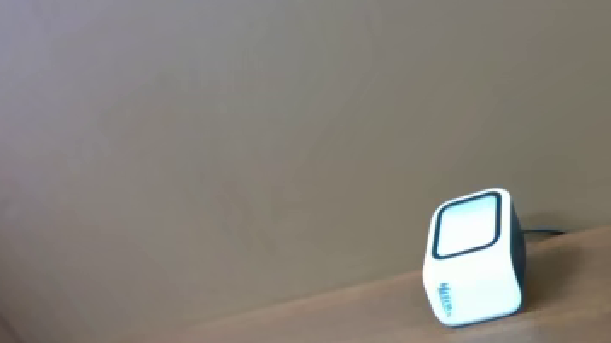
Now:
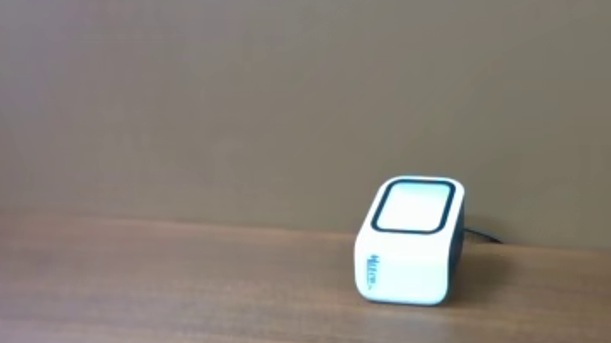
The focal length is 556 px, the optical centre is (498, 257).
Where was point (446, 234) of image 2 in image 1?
[504, 242]
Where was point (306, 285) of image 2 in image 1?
[392, 330]
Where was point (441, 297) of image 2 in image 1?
[517, 304]
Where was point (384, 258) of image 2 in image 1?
[453, 283]
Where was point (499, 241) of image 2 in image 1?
[561, 232]
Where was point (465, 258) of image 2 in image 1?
[531, 259]
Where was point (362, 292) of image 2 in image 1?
[443, 321]
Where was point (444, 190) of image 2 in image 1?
[491, 201]
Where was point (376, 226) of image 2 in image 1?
[437, 255]
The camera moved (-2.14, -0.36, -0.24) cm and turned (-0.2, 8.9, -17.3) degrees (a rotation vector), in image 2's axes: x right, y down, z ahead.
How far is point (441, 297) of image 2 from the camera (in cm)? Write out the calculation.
In image 1: (517, 304)
Lens distortion: small
Corrected for the turn = (517, 304) rotated by (0.2, -8.9, 17.3) degrees = (417, 293)
Shift in x = 417 - 441 = -24 px
Pixels from centre = 417 - 498 = -81 px
Depth = (focal length · move right - pixels from centre · move ahead) / shift = (556 · (-2.14) - (-81) · (-0.24)) / (-24) = (-1189.84 - 19.44) / (-24) = -1209.28 / (-24) = 50.4 cm
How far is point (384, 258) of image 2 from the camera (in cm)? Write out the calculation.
In image 1: (453, 283)
Lens distortion: small
Corrected for the turn = (453, 283) rotated by (0.2, -8.9, 17.3) degrees = (360, 254)
Shift in x = 360 - 384 = -24 px
Pixels from centre = 360 - 498 = -138 px
Depth = (focal length · move right - pixels from centre · move ahead) / shift = (556 · (-2.14) - (-138) · (-0.24)) / (-24) = (-1189.84 - 33.12) / (-24) = -1222.96 / (-24) = 51.0 cm
